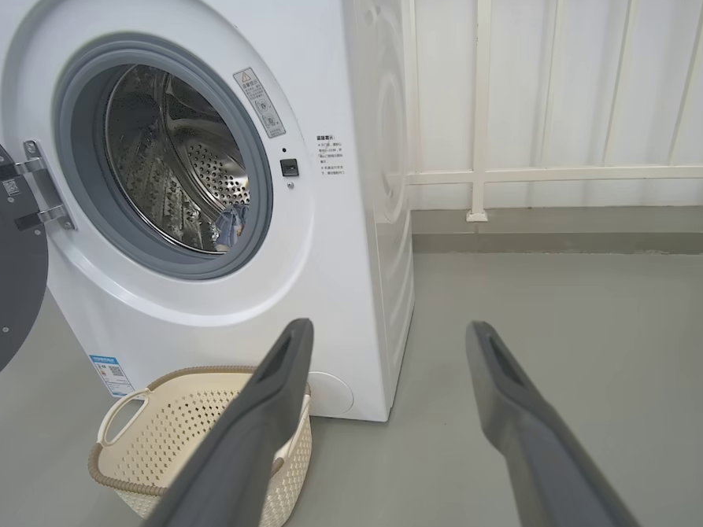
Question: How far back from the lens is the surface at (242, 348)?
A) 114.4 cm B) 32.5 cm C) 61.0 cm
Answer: C

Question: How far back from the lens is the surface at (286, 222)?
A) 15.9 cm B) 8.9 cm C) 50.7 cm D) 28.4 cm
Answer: C

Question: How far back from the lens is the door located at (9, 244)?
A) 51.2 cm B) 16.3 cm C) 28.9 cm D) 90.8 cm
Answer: A

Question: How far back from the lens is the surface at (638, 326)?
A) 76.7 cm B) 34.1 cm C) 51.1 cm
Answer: A

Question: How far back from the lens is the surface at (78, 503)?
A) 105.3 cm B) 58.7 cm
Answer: B

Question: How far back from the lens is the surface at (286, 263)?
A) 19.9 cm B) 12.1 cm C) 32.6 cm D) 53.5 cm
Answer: D

